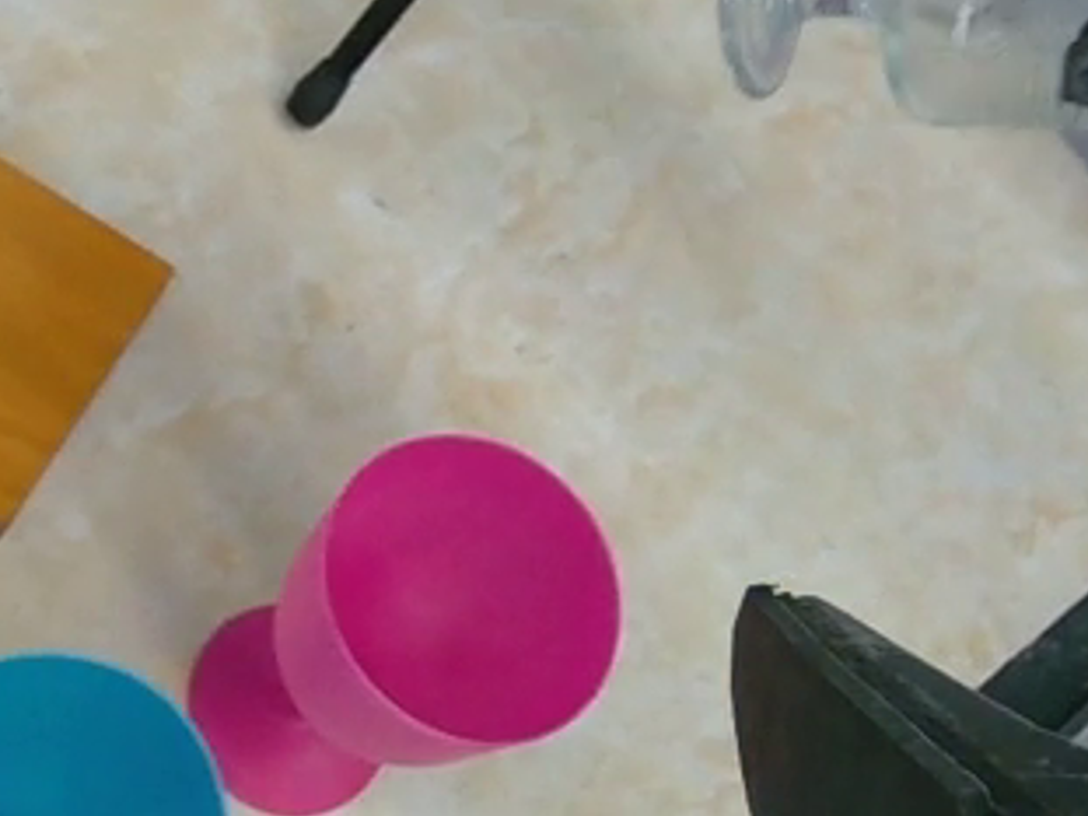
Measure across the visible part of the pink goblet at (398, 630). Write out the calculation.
Real size ≈ 7.3 cm
Edge pixels: (334, 501), (462, 758)
Size in pixels = √((462 − 334)² + (758 − 501)²) = 287 px
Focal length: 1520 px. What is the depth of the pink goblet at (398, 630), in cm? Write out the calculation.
Depth = focal length × real size / size in pixels = 1520 × 7.3 / 287 = 38.7 cm
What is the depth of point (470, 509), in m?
0.413
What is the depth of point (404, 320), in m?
0.610
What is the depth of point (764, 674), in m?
0.139
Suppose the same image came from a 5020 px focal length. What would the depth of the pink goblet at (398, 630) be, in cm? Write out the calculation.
Depth = focal length × real size / size in pixels = 5020 × 7.3 / 287 = 127.7 cm
